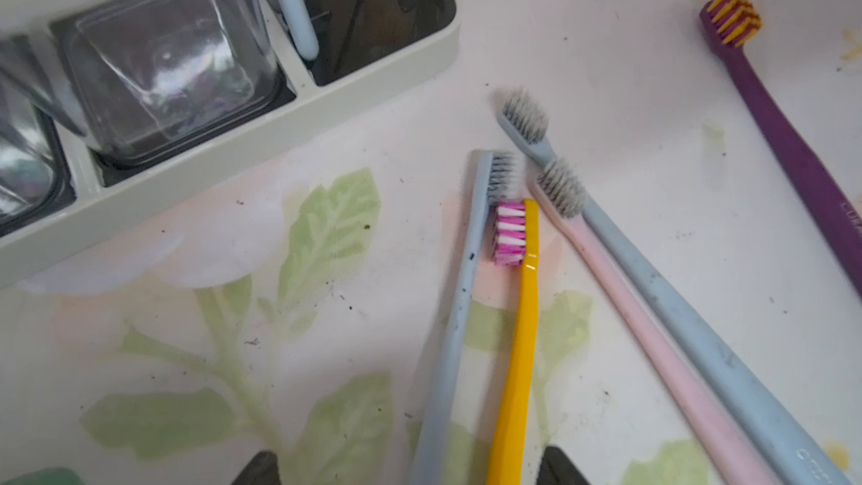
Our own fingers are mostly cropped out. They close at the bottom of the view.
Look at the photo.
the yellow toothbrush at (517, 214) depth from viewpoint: 15.4 centimeters
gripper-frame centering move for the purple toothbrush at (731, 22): 13.7 centimeters to the right, then 8.0 centimeters up
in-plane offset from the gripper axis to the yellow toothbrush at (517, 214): 3.7 centimeters to the right, then 2.4 centimeters up
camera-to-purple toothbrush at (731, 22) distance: 18.4 centimeters
